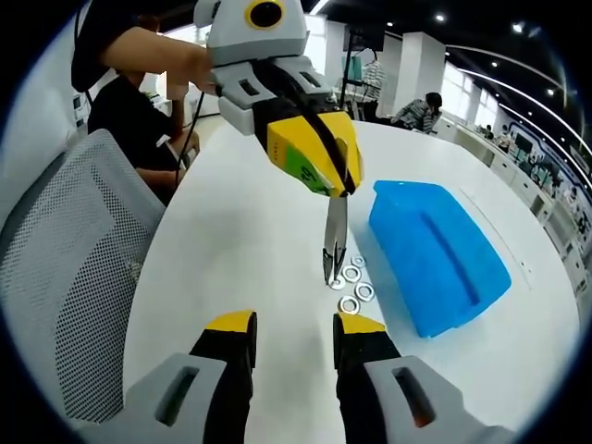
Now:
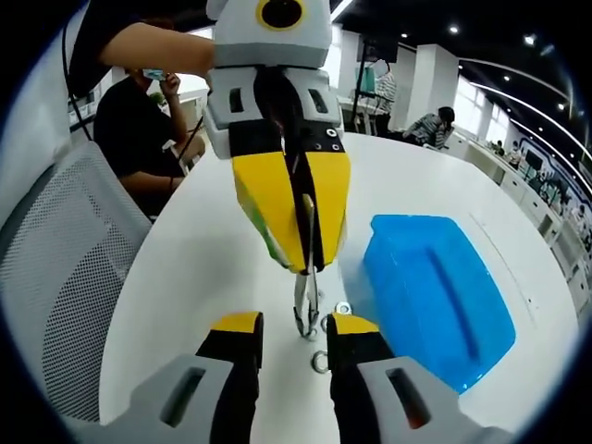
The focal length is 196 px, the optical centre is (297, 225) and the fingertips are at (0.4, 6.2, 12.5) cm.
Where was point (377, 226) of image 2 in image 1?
[380, 189]
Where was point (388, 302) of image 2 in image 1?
[396, 255]
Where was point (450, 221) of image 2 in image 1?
[445, 190]
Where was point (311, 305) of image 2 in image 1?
[337, 243]
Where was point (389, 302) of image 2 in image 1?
[396, 254]
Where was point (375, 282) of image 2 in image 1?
[381, 239]
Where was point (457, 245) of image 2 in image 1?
[451, 210]
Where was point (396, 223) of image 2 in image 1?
[397, 188]
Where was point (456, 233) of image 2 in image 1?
[450, 200]
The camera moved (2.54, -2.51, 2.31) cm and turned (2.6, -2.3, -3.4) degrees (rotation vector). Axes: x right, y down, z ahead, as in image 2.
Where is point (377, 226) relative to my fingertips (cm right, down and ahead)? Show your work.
Same point in image 1: (380, 189)
Lens distortion: too large to triangulate
Depth ~ 16.8 cm
Right of the camera ~ 7.3 cm
Down from the camera ~ 0.1 cm
From the fingertips = (right, down, depth) - fingertips = (7.3, 0.1, 16.8) - (0.4, 6.2, 12.5) = (6.9, -6.1, 4.3) cm
Would closing now pinch that exact spot? no
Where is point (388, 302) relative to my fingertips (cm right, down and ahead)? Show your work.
Same point in image 1: (396, 255)
Lens distortion: too large to triangulate
Depth ~ 14.1 cm
Right of the camera ~ 7.6 cm
Down from the camera ~ 6.4 cm
From the fingertips = (right, down, depth) - fingertips = (7.6, 6.4, 14.1) - (0.4, 6.2, 12.5) = (7.2, 0.2, 1.6) cm
Would closing now pinch that exact spot? no
